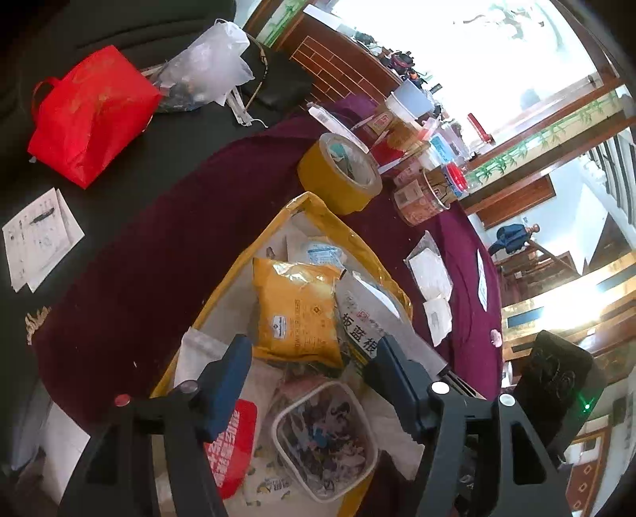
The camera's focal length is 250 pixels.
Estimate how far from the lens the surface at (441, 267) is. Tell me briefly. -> Somewhere near 412 millimetres.
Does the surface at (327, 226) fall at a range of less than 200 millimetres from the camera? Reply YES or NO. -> NO
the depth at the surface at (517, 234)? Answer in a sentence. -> I'd say 2301 millimetres.
